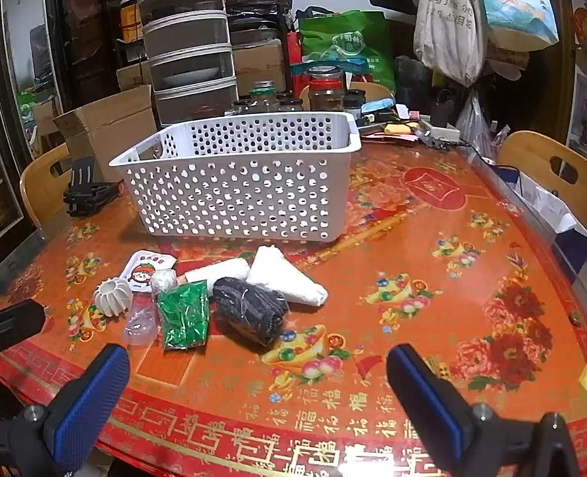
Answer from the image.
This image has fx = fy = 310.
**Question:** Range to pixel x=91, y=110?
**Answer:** ~48.9 centimetres

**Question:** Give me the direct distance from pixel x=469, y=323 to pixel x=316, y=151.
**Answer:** ~22.6 centimetres

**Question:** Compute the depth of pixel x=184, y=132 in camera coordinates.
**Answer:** ~48.9 centimetres

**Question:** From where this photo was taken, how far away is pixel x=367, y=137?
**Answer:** ~70.6 centimetres

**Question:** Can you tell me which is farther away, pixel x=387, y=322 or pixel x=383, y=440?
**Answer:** pixel x=387, y=322

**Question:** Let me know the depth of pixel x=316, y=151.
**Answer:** ~28.5 centimetres

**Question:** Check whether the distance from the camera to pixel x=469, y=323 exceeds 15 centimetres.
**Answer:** yes

